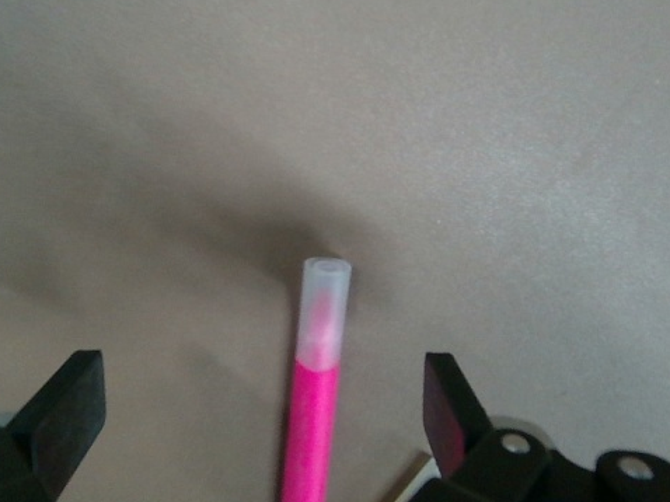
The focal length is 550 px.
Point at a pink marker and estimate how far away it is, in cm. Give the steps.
Location: (313, 414)
Edges: (292, 383), (338, 388)
Apparent size = √((338 − 292)² + (388 − 383)²) = 46 px
Real size ≈ 1.6 cm
Depth = focal length × real size ÷ apparent size = 550 × 1.6 ÷ 46 = 19.1 cm
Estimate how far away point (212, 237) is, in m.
0.182
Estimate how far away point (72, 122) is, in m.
0.172
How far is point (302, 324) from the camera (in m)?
0.183
